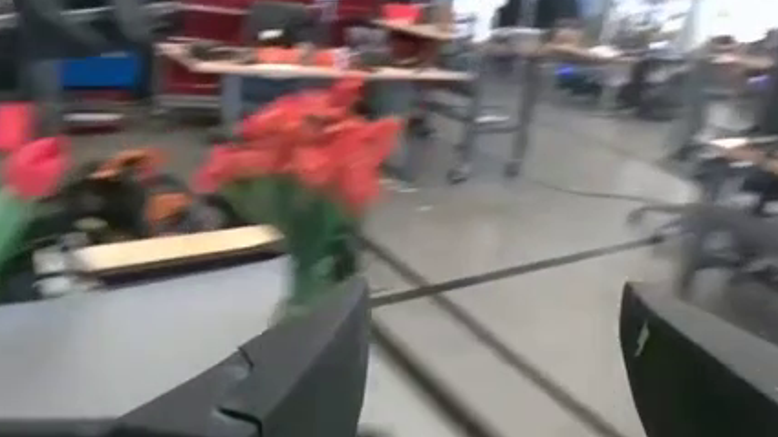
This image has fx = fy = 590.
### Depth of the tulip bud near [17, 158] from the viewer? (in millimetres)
Roughly 394 mm.

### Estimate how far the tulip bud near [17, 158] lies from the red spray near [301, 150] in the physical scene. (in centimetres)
It's about 22.1 cm.

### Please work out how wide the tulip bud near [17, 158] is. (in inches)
1.7 in wide.

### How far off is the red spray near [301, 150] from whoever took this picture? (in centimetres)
I'd estimate 55.1 cm.

